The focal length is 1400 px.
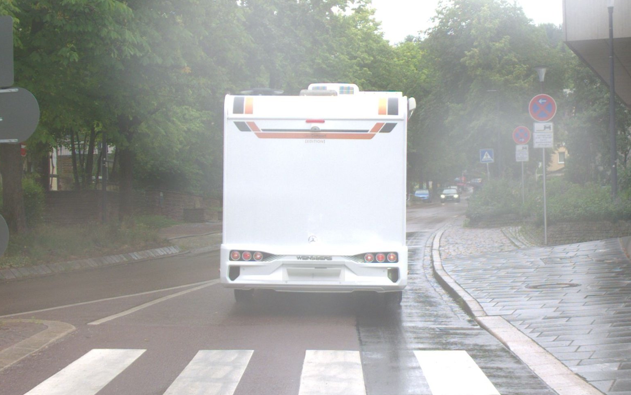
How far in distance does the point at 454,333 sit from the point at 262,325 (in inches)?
92.0

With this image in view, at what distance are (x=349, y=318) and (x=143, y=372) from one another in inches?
207

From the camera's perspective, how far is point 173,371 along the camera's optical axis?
38.7 feet

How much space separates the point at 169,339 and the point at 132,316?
8.50ft

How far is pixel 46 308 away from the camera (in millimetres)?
18031

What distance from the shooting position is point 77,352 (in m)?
13.3

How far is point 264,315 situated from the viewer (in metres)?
17.0

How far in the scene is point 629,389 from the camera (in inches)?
409

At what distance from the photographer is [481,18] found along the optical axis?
76.7 m

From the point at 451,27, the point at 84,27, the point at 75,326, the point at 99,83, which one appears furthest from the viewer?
the point at 451,27

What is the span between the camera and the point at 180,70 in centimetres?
3292

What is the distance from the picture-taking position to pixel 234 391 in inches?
420

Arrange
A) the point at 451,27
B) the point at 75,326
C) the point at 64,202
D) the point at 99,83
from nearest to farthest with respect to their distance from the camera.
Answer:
the point at 75,326
the point at 99,83
the point at 64,202
the point at 451,27

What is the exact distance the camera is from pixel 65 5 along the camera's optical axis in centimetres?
2891

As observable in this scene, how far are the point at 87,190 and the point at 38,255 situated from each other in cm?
3204

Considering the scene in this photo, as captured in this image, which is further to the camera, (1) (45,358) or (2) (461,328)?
(2) (461,328)

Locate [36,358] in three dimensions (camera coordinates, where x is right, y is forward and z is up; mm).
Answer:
(-2569, 12895, -1465)

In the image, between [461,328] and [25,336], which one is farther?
[461,328]

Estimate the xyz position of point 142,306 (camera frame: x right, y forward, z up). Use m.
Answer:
(-2.21, 17.89, -1.38)

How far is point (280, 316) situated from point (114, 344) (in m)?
3.28

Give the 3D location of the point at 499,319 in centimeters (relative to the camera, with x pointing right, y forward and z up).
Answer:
(214, 1624, -141)

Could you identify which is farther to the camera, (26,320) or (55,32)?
(55,32)

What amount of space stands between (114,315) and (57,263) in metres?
10.6
